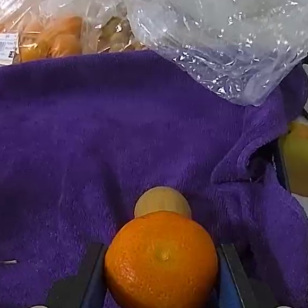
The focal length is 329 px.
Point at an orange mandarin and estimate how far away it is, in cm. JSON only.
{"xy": [161, 265], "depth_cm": 10.1}
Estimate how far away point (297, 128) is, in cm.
21.0
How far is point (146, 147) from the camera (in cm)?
20.5
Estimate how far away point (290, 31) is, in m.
0.18
